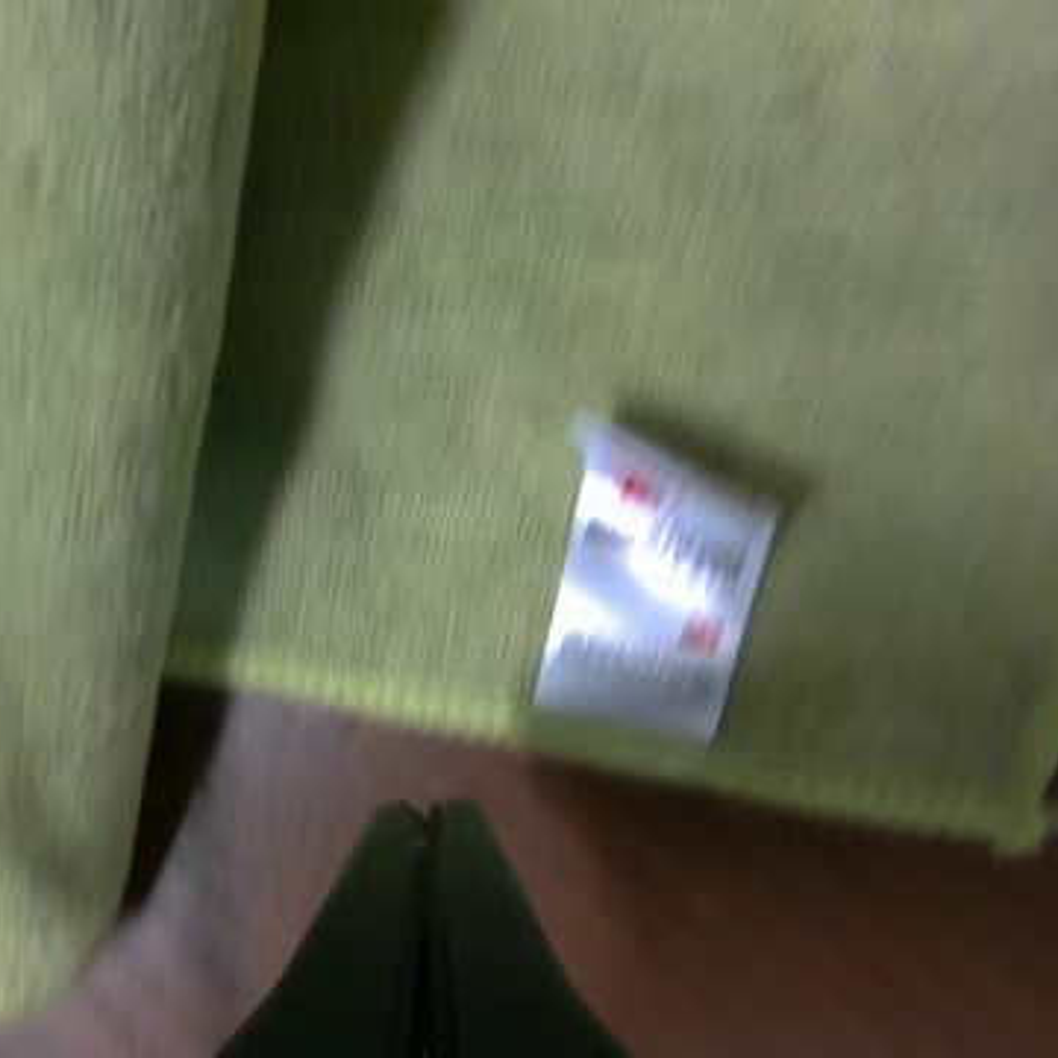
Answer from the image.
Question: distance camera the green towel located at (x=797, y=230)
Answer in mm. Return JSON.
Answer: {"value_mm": 103}

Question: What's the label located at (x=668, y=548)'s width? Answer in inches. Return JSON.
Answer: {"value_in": 0.8}

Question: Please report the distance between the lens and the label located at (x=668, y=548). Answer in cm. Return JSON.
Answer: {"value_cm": 10.7}

